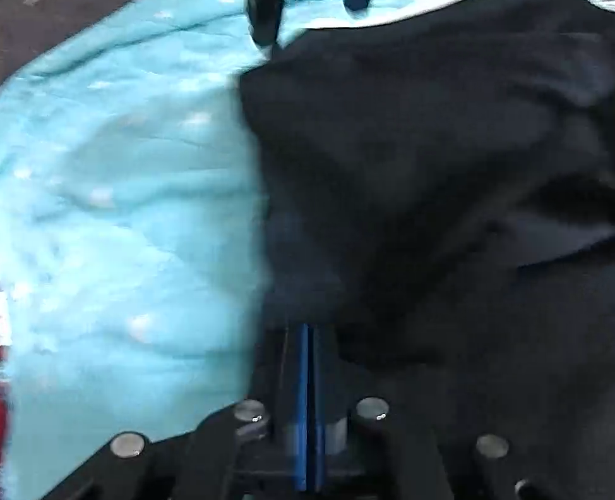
What's the range from the camera to the dark garment at <451, 166>? [metres] Roughly is fine. -> Roughly 0.16 m.
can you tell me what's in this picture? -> a gripper with dark jaws is pointing at a crumpled black cloth lying over a light turquoise fabric with pale spots.
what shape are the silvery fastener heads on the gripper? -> they're round.
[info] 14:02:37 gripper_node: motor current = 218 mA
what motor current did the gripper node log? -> it logged 218 mA.
In this picture, how far from the camera is the surface at <322, 428>? [metres] Roughly is fine. -> Roughly 0.07 m.
Which is the closer of the two, the surface at <528, 83> or the surface at <67, 28>? -> The surface at <528, 83>.
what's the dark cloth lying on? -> a light turquoise spotted fabric
